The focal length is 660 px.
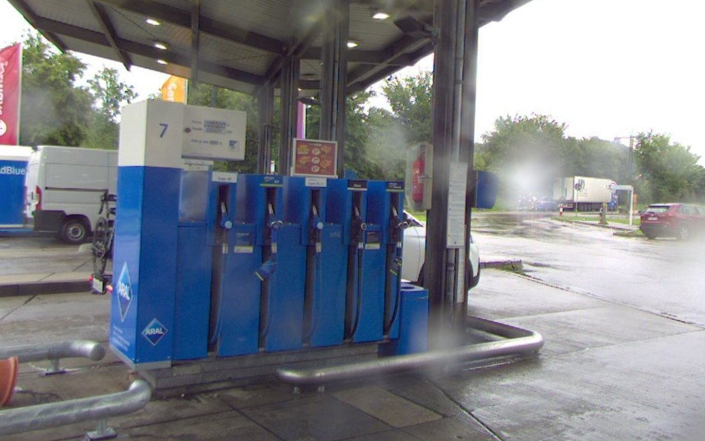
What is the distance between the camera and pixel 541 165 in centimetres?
7795

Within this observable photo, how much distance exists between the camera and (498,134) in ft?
252

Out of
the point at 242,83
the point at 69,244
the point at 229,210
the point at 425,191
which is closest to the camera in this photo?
the point at 229,210

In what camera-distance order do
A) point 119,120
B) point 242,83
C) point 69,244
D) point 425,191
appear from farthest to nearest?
point 242,83 > point 69,244 > point 425,191 > point 119,120

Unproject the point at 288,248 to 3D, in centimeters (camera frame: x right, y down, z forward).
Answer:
(-51, 21, 524)

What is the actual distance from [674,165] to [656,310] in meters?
78.6

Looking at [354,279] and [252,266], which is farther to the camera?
[354,279]

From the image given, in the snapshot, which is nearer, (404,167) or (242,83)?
(404,167)

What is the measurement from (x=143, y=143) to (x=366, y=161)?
52241 millimetres

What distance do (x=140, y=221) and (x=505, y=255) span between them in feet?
34.7

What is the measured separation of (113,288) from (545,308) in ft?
18.7

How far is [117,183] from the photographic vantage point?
485 centimetres

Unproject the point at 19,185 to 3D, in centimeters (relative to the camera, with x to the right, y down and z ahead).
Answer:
(-949, -97, 1871)

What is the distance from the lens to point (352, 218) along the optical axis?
5.55m

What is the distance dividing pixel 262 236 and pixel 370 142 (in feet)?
181

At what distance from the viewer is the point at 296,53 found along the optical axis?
17762mm

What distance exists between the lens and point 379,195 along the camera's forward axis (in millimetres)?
5727

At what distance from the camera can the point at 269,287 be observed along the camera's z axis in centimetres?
505

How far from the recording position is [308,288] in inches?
206

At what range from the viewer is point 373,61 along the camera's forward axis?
1987 cm

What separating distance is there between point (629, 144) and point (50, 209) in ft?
244

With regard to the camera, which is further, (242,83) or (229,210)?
(242,83)

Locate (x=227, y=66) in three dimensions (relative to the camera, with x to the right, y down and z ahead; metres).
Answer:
(-4.30, -5.09, 22.55)
